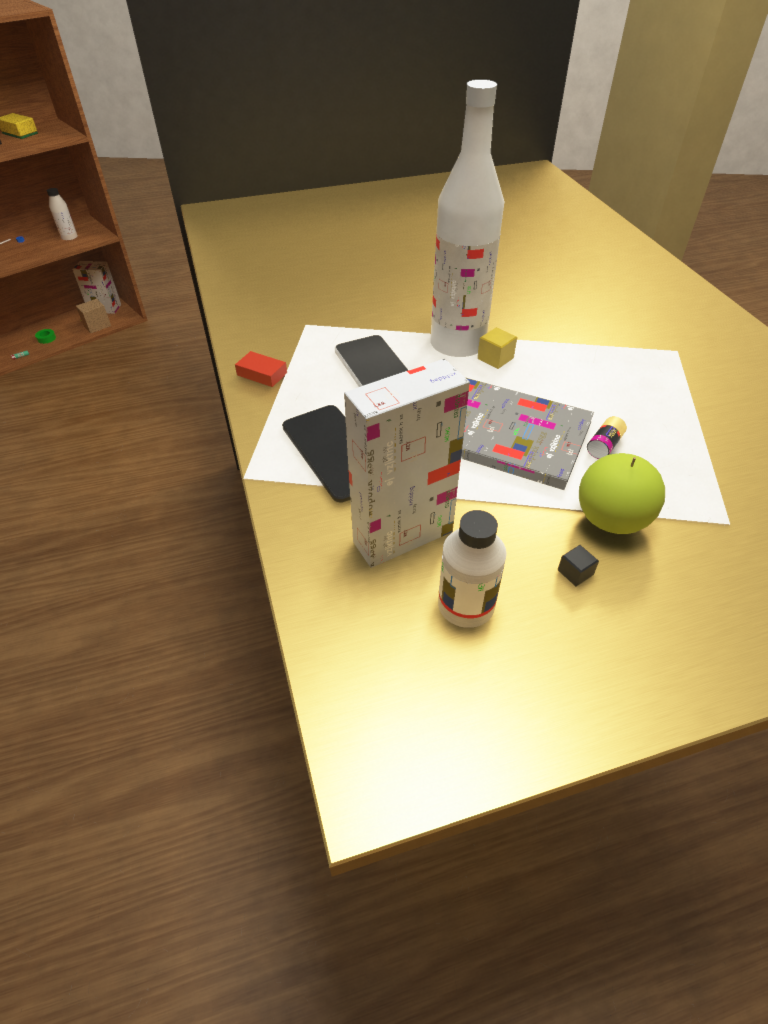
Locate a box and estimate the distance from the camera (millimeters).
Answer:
(405, 458), 535 millimeters

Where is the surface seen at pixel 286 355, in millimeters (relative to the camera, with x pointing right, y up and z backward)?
(-131, 209, -860)

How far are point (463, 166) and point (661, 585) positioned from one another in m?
0.488

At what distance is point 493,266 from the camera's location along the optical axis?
2.550 ft

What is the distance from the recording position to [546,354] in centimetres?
85.5

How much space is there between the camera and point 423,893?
1.026m

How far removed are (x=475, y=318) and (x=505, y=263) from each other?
28.0cm

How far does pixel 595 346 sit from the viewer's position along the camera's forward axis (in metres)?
0.868

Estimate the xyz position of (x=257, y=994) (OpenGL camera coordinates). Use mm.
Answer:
(-185, -705, -939)

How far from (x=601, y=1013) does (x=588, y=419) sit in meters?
0.850

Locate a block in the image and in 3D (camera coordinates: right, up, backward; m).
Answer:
(578,565), at (0.178, -0.049, -0.588)

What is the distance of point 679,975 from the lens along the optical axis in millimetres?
952

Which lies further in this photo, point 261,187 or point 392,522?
point 261,187

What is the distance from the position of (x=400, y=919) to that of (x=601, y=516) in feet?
2.511

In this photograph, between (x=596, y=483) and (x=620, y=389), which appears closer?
(x=596, y=483)

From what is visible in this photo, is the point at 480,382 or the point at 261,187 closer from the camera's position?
the point at 480,382

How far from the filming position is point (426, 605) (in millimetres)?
588

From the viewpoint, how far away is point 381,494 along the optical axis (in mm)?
550

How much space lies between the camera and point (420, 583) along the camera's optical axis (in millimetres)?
605
